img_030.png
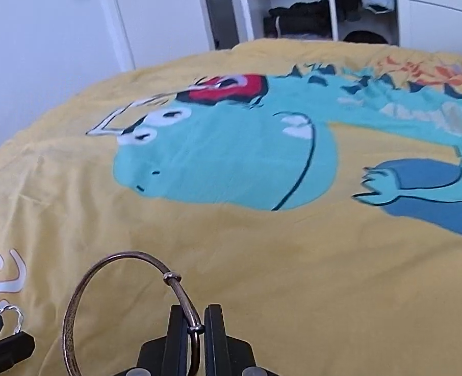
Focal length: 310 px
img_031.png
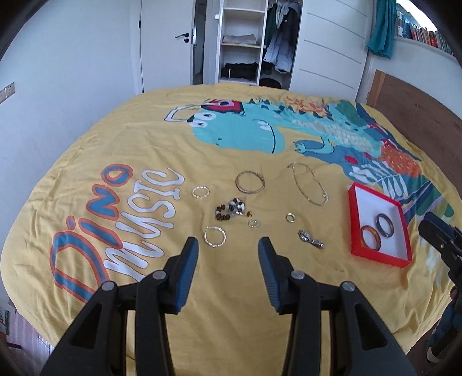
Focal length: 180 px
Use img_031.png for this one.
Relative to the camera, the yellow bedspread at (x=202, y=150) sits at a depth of 490 millimeters.
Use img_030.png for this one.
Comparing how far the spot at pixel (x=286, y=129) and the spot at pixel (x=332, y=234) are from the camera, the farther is the spot at pixel (x=286, y=129).
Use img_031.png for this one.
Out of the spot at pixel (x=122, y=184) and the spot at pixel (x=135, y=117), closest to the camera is the spot at pixel (x=122, y=184).
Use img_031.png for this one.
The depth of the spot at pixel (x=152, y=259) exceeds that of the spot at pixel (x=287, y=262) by 176 millimeters.
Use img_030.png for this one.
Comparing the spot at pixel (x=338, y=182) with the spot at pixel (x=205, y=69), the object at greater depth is the spot at pixel (x=205, y=69).
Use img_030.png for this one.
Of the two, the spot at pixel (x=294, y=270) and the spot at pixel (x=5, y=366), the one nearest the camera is the spot at pixel (x=5, y=366).
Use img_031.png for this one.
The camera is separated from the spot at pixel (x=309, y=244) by 312 millimeters.
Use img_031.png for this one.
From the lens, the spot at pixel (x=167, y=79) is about 1603 millimeters away.
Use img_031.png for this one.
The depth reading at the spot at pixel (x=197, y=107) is 744 millimeters.
